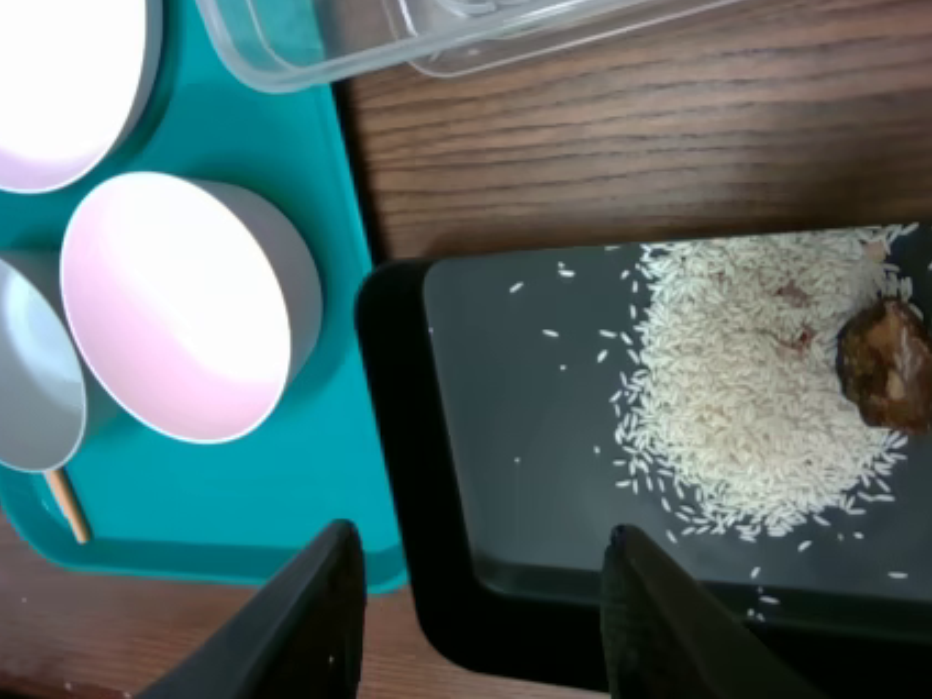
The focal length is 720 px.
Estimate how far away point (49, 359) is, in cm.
40.1
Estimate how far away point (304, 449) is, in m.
0.360
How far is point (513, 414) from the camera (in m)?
0.311
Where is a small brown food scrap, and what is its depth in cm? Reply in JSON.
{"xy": [889, 359], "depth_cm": 23.1}
